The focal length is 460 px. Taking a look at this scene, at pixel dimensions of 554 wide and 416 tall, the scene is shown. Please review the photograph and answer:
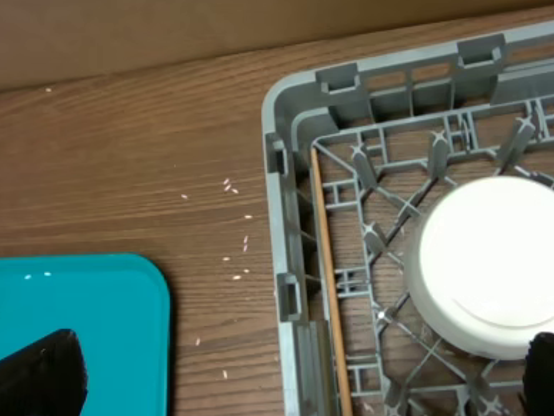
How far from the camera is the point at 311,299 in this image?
0.353 meters

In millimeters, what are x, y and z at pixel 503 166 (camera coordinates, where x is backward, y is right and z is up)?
(-341, 172, 32)

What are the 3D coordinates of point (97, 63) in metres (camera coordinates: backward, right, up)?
(-0.482, -0.185, 0.150)

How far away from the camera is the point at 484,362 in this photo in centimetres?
32.9

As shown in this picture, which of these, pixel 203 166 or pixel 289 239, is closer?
pixel 289 239

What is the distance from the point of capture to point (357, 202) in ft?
1.229

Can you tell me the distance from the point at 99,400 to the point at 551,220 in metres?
0.385

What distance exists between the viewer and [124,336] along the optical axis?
424 mm

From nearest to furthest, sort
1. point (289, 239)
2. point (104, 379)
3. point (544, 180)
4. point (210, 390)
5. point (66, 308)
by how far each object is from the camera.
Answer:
point (289, 239) → point (544, 180) → point (210, 390) → point (104, 379) → point (66, 308)

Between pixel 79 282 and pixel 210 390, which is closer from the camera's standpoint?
pixel 210 390

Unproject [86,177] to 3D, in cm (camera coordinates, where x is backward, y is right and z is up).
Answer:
(-48.2, -19.3, 3.1)

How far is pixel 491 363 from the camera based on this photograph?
12.66 inches

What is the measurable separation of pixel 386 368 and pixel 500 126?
0.213 meters

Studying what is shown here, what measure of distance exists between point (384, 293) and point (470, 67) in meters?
0.180

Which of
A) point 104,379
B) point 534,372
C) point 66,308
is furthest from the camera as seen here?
point 66,308

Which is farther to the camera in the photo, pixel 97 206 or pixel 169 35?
pixel 97 206

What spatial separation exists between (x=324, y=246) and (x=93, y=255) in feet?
0.715

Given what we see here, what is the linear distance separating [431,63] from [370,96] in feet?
0.180

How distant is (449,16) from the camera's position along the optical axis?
39.8 cm

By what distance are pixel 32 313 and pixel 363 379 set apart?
318 millimetres

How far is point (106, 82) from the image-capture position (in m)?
0.503

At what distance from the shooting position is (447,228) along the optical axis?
27.3 centimetres

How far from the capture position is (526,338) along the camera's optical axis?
251 mm
